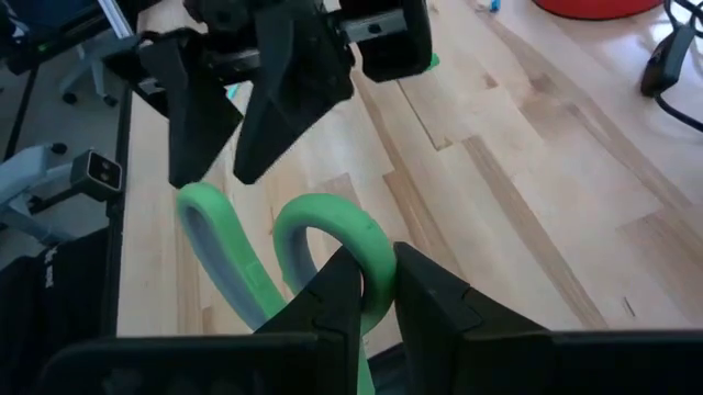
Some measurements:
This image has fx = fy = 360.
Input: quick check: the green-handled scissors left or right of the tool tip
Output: left
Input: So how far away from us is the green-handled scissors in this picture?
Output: 94 mm
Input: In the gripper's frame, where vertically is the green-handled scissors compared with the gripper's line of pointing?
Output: up 19 mm
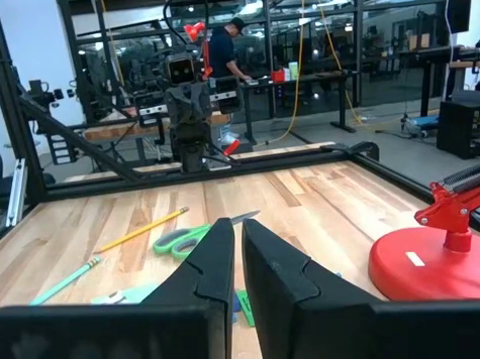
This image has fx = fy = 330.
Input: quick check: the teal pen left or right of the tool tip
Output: left
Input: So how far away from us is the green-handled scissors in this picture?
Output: 481 mm
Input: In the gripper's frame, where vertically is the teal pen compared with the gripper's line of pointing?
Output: down 228 mm
